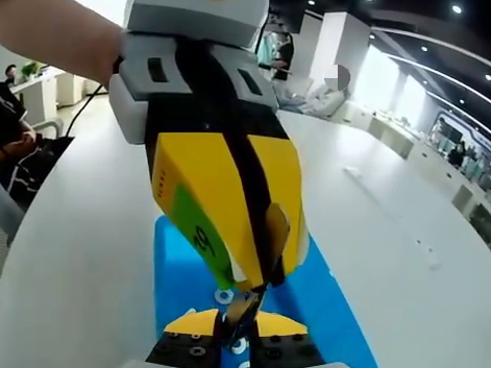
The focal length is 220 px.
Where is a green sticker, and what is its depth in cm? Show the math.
Location: (195, 225)
Endpoints: (174, 197), (234, 281)
Size in pixels = sqrt((234 - 174)^2 + (281 - 197)^2) = 103 px
Physical size: about 2.9 cm
Depth = focal length * physical size / size in pixels = 220 * 2.9 / 103 = 6.2 cm
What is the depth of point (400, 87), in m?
3.476
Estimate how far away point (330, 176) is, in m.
0.398
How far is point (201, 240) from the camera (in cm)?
6.0
